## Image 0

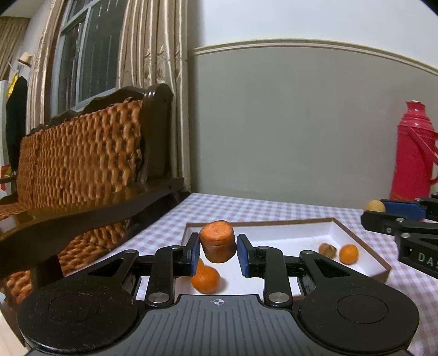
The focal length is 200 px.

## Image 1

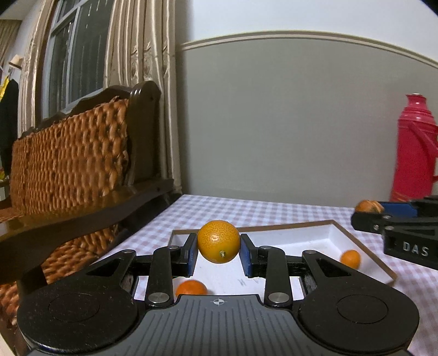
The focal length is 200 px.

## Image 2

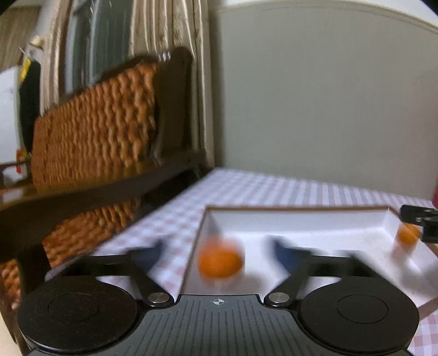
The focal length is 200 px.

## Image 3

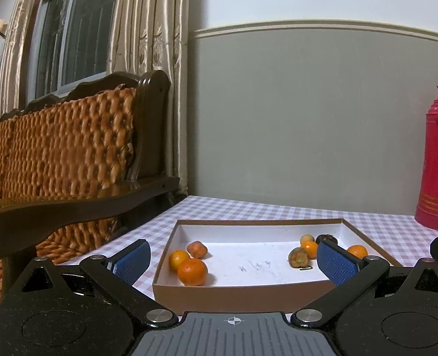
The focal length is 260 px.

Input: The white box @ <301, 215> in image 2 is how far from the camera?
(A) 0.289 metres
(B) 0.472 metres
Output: A
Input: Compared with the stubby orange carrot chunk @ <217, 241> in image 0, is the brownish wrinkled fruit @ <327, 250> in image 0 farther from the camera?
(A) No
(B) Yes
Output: B
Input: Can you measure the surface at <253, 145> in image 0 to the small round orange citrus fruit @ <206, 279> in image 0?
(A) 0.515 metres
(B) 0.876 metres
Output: A
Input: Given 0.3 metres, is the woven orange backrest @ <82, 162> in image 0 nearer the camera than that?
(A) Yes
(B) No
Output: B
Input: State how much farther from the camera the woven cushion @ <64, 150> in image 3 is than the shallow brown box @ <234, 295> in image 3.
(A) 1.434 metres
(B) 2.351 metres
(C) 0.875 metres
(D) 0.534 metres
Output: D
